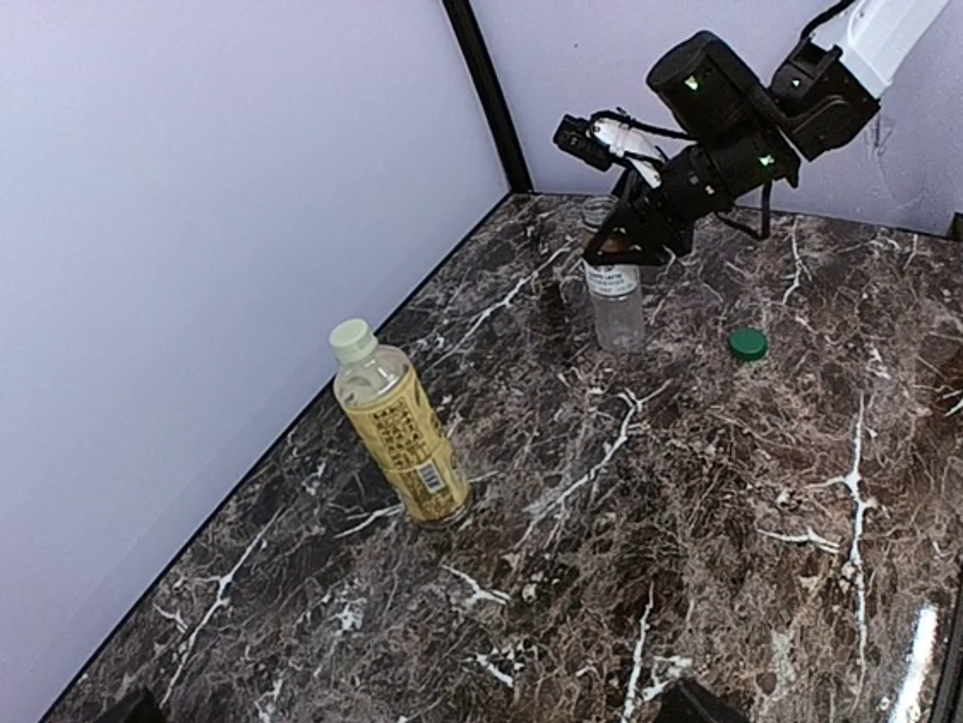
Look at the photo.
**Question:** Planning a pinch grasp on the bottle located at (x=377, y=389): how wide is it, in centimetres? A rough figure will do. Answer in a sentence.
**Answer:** The real width of the bottle located at (x=377, y=389) is roughly 6 centimetres.

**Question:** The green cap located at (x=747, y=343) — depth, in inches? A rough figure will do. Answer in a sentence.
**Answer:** The estimated depth of the green cap located at (x=747, y=343) from the camera is 20 inches.

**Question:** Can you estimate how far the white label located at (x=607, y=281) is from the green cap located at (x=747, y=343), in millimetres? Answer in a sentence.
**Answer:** The green cap located at (x=747, y=343) and the white label located at (x=607, y=281) are 160 millimetres apart.

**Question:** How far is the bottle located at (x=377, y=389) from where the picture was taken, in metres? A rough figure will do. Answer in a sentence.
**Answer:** The camera is separated from the bottle located at (x=377, y=389) by 0.42 metres.

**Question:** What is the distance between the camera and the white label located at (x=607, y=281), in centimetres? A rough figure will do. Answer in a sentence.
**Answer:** The white label located at (x=607, y=281) has a depth from the camera of 53 centimetres.

